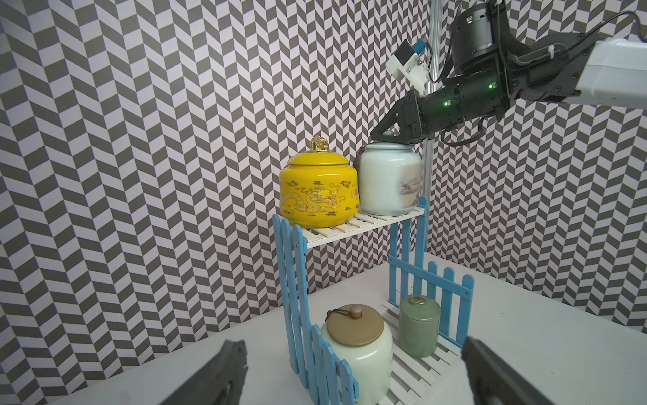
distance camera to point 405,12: 74.3 centimeters.
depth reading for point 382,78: 74.0 centimeters.
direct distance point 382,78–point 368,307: 66.8 centimeters.
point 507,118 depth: 69.6 centimeters.
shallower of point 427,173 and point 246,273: Point 246,273.
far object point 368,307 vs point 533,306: Point 533,306.
